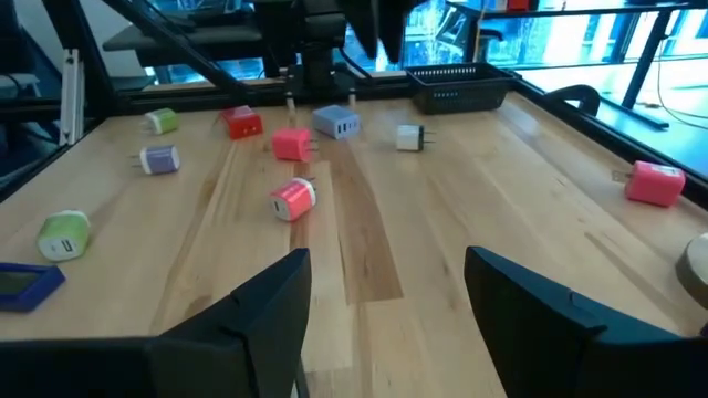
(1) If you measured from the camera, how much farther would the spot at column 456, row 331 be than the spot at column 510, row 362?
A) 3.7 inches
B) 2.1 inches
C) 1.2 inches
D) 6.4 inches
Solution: D
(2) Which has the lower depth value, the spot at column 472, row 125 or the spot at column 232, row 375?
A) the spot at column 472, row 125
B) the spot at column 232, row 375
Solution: B
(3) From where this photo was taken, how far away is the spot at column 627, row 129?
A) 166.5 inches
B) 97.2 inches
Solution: B
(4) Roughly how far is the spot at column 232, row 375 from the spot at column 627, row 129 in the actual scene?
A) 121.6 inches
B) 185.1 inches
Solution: A
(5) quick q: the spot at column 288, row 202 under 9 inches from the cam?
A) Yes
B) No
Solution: B
